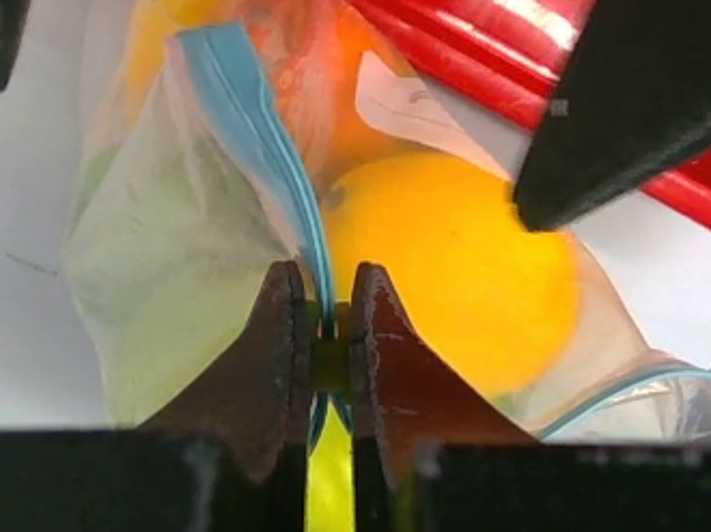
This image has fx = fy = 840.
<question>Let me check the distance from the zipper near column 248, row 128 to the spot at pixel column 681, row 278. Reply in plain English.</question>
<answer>Close to 30.8 cm.</answer>
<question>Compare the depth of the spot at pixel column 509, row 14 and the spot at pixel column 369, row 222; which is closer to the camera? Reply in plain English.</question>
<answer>The closer one is the spot at pixel column 369, row 222.</answer>
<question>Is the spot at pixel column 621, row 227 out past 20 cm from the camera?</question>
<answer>yes</answer>
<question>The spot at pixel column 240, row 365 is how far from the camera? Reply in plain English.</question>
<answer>Depth: 10.0 cm.</answer>
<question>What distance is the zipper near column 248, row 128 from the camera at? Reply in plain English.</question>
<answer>13.8 cm from the camera.</answer>
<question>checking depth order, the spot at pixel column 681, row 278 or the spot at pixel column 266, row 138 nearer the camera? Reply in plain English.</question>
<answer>The spot at pixel column 266, row 138, it seems.</answer>
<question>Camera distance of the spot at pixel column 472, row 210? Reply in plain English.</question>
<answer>It's 22.4 cm away.</answer>
